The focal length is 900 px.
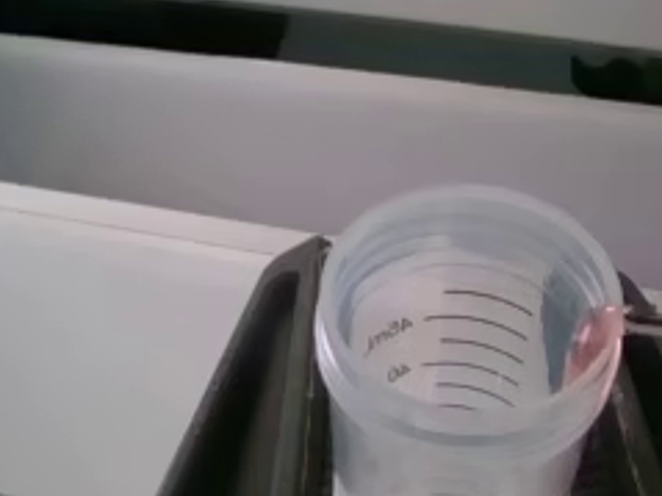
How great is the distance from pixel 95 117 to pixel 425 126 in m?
0.441

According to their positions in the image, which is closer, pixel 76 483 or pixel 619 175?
pixel 619 175

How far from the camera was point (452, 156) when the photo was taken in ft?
3.418

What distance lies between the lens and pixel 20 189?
960mm

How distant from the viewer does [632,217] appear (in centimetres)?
98.8

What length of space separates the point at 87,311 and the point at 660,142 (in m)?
0.640

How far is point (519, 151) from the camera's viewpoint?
1013 mm

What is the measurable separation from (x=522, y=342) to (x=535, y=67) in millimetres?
1373

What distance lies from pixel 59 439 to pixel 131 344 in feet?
0.718

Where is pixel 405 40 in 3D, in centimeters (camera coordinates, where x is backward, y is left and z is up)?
(-147.9, -12.3, 33.5)

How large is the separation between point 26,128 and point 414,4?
0.629 meters

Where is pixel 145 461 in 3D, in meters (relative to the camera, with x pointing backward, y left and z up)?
(-1.065, 0.222, -0.256)

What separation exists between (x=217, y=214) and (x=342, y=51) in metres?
0.468

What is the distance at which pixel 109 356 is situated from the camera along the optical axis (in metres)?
0.993

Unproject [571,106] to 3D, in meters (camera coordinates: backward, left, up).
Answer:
(-0.993, -0.267, 0.155)

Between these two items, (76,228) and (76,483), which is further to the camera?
(76,483)

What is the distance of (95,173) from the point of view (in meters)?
1.223

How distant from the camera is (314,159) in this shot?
3.623ft

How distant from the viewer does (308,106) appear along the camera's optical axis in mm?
1080

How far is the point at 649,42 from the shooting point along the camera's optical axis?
1.356 meters
